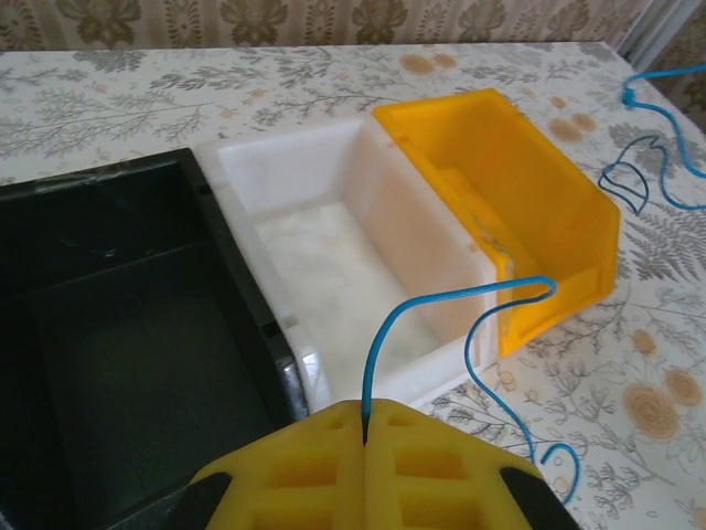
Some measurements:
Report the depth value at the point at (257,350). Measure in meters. 0.210
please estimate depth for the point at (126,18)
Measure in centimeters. 40.4
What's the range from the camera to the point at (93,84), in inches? 14.5
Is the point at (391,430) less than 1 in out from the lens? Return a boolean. False
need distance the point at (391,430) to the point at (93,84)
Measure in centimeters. 41.7
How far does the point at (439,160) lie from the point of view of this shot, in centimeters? 36.4
